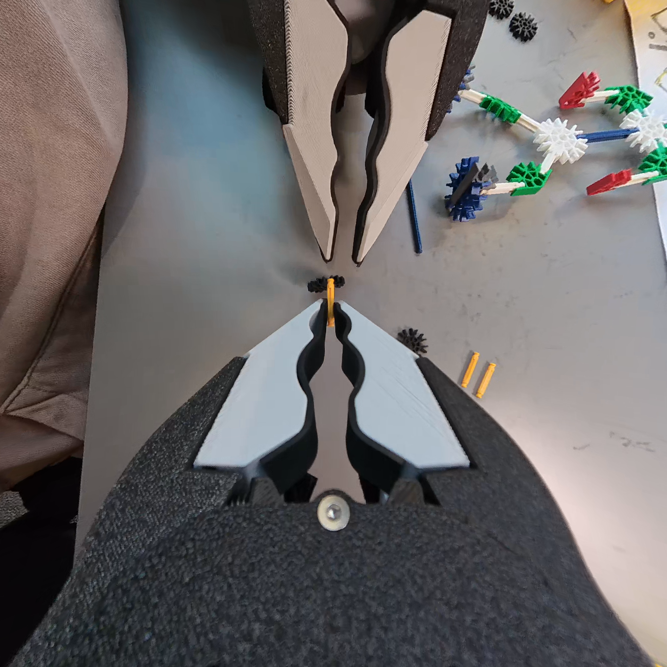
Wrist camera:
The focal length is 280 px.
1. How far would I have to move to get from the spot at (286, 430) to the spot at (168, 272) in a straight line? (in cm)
14.9 centimeters.
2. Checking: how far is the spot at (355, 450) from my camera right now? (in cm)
7.3 centimeters.
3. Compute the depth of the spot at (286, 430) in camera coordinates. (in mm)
71 millimeters.
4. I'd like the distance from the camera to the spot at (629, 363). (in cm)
20.8 centimeters.
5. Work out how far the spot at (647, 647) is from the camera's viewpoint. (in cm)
18.5 centimeters.
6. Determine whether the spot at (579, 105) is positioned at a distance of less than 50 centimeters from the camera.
Yes.
